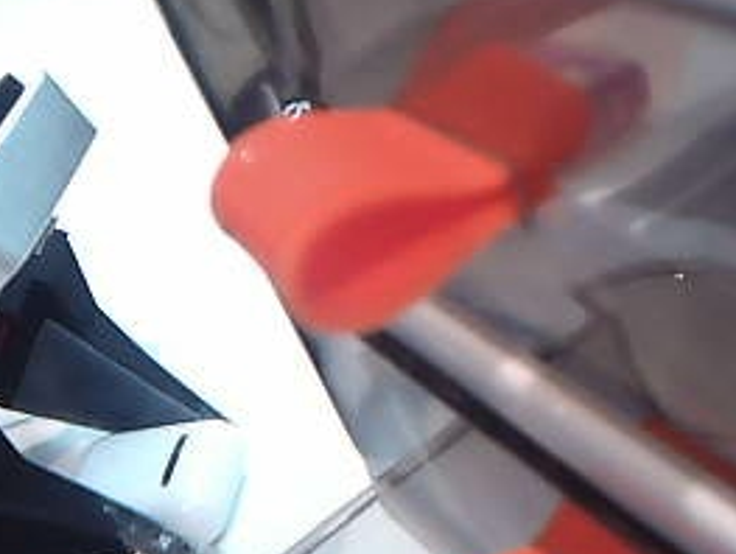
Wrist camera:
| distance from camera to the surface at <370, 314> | 0.080 metres. |
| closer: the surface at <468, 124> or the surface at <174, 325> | The surface at <468, 124>. |
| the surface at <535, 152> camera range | 0.080 metres. |
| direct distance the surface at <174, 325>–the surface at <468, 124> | 0.395 metres. |
